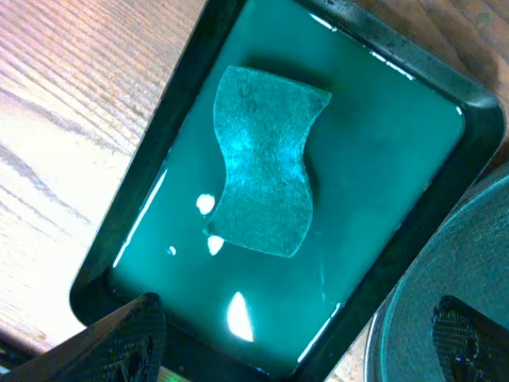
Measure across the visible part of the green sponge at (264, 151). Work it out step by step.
Physical size ~ 11.2 cm
Edges: (250, 248), (276, 76)
Size in the image = sqrt((276 - 250)**2 + (248 - 76)**2) = 174 px
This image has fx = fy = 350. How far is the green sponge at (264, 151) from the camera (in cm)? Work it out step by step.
Depth = focal length * physical size / size in the image = 350 * 11.2 / 174 = 22.5 cm
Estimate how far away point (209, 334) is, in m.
0.28
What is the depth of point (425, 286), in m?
0.27
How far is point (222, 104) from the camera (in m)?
0.22
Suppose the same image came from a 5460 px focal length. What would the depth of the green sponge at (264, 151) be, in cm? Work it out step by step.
Depth = focal length * physical size / size in the image = 5460 * 11.2 / 174 = 351.4 cm
